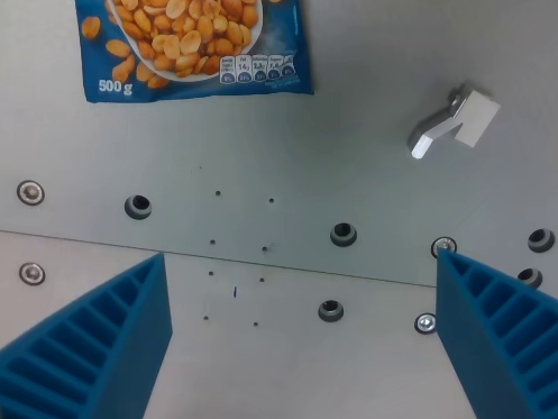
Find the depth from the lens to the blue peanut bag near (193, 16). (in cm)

around 38.9 cm

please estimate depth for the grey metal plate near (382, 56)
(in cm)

around 41.7 cm

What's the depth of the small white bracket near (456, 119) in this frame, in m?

around 0.413 m

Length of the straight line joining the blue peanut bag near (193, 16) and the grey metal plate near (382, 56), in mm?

around 116 mm

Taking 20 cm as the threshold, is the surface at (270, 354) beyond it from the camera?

yes

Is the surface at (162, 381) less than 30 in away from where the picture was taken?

yes

